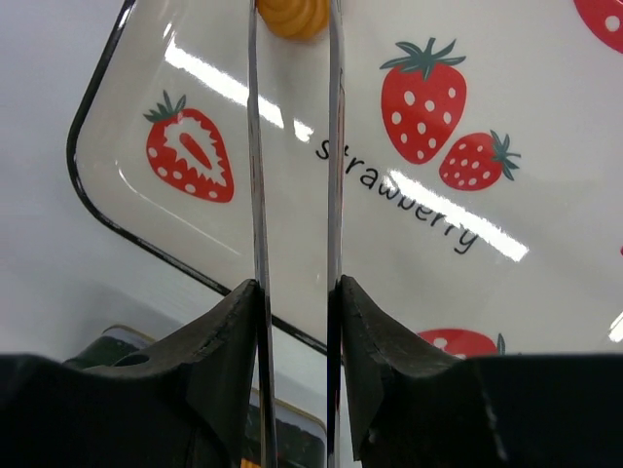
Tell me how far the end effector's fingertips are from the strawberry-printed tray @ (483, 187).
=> 13.2 centimeters
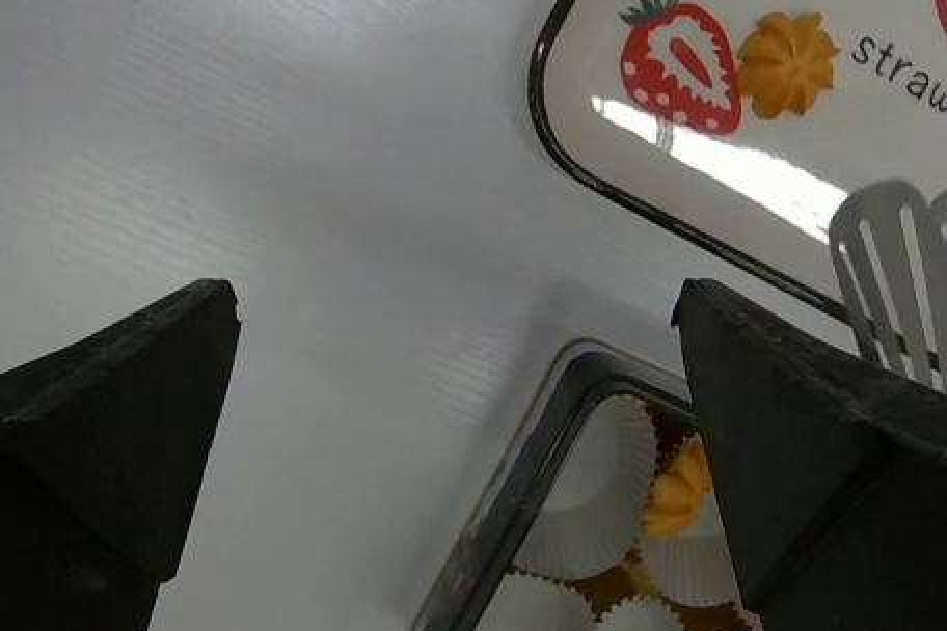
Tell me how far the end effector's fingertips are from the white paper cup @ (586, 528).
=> 23.7 centimeters
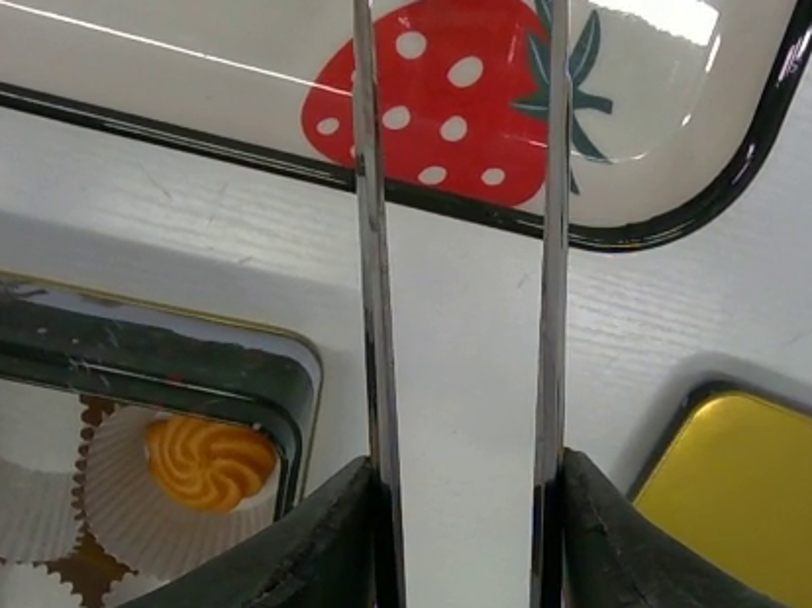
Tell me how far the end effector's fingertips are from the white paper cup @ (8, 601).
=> 20.6 centimeters
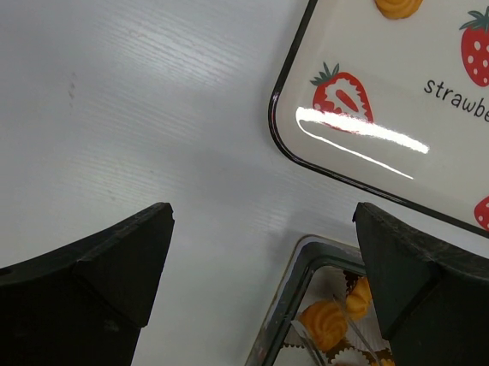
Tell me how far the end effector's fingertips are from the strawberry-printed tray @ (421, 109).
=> 20.7 centimeters
